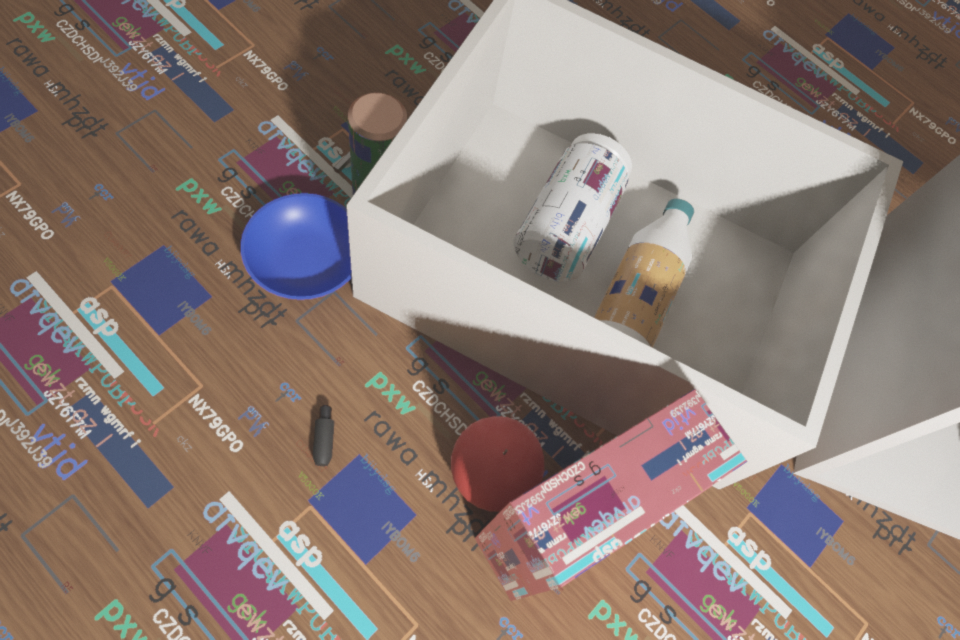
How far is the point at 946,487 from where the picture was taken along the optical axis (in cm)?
71.4

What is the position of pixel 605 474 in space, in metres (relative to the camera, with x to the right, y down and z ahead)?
(0.084, 0.103, 0.491)

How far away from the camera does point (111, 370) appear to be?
671 mm

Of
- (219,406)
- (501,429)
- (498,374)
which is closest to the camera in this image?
(501,429)

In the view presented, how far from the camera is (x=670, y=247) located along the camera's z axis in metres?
0.722

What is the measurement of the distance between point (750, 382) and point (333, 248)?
0.440 metres

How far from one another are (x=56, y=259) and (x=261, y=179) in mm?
209

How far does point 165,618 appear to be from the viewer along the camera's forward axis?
59.7 cm

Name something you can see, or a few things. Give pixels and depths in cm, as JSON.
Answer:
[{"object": "bottle", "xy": [649, 275], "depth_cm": 70.6}, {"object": "box", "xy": [608, 498], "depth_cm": 48.5}]

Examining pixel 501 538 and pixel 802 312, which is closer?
pixel 501 538

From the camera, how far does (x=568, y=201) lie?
714 mm

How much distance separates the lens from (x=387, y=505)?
2.148 ft

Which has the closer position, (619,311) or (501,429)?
(501,429)

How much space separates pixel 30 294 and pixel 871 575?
831 millimetres

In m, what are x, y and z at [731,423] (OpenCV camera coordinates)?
(0.197, 0.081, 0.576)

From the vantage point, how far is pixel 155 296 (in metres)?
0.705

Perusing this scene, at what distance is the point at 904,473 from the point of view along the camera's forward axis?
71.5cm

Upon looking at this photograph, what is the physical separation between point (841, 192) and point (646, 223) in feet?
0.633
